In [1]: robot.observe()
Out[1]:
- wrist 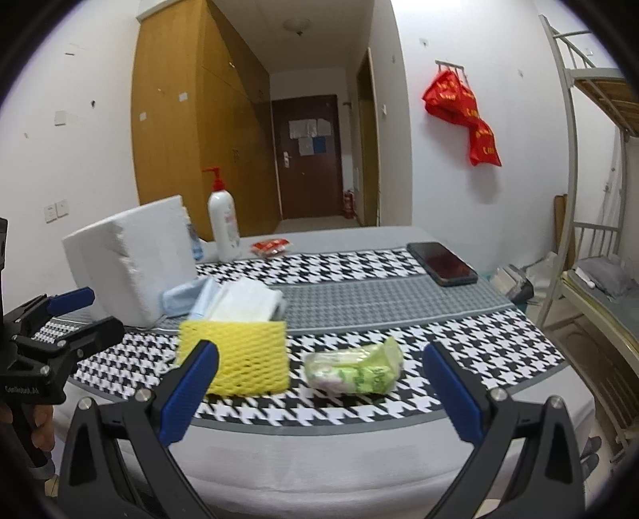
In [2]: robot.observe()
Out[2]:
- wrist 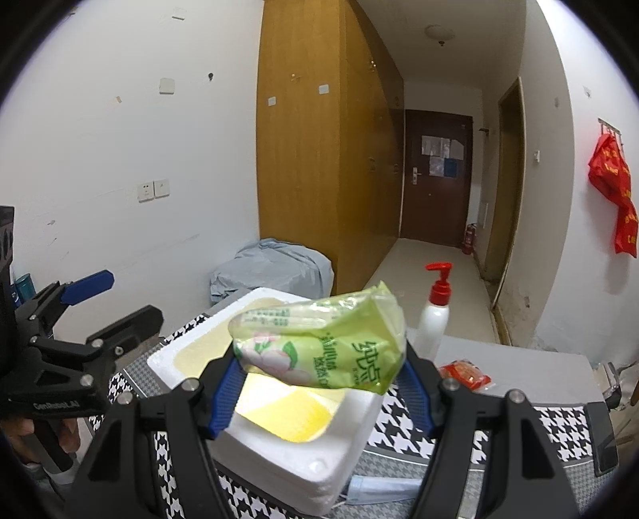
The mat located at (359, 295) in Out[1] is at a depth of 0.3 m.
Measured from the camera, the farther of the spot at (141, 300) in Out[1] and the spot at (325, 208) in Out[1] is the spot at (325, 208) in Out[1].
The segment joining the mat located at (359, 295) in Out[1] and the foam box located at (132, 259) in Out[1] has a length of 0.3 m.
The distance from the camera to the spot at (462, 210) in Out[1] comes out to 1.3 m.
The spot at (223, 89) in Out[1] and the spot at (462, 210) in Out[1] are 2.0 m apart.
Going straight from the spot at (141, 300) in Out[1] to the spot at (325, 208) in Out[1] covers 3.8 m.
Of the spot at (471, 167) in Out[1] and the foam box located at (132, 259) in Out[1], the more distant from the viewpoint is the spot at (471, 167) in Out[1].
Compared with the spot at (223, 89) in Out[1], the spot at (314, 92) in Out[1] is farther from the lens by 1.6 m.
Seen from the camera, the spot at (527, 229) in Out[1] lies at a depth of 1.3 m.
